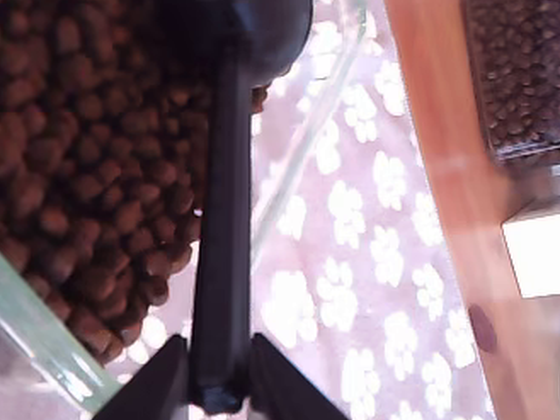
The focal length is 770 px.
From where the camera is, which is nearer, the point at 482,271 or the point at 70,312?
the point at 70,312

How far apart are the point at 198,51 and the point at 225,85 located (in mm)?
32

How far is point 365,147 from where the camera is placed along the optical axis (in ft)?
1.29

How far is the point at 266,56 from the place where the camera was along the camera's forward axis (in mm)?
201

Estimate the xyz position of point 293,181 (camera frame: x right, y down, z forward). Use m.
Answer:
(0.004, -0.008, 0.214)

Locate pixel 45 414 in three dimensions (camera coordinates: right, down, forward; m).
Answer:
(-0.064, 0.056, 0.208)

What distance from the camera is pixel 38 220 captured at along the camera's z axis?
16.4cm

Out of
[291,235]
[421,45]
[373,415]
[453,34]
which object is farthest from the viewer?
[453,34]

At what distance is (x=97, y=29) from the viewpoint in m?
0.19

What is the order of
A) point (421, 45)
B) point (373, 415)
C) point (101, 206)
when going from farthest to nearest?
1. point (421, 45)
2. point (373, 415)
3. point (101, 206)

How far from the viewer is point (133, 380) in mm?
110

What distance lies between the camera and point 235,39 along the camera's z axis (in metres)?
0.20

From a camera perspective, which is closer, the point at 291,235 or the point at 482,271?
the point at 291,235

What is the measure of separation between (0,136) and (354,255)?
230 mm

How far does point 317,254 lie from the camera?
339mm

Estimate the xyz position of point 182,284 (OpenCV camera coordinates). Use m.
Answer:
(-0.033, 0.026, 0.264)

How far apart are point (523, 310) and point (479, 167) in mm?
102

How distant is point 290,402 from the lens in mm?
104

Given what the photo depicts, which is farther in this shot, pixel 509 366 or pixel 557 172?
pixel 557 172

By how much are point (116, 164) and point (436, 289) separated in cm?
27.6

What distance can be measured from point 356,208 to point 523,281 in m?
0.22

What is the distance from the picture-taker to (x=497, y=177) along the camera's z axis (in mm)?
554

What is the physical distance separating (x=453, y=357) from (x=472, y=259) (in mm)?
80
